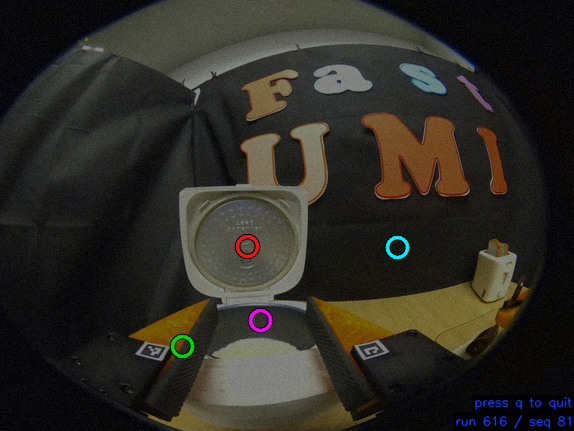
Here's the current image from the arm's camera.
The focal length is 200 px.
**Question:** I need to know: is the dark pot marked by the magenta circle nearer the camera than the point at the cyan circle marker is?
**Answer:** yes

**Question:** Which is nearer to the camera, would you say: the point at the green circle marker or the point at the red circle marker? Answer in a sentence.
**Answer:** Out of the point at the green circle marker and the point at the red circle marker, closest to the camera is the point at the green circle marker.

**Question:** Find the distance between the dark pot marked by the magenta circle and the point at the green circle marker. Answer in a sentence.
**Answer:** From the dark pot marked by the magenta circle to the point at the green circle marker it is 33.6 cm.

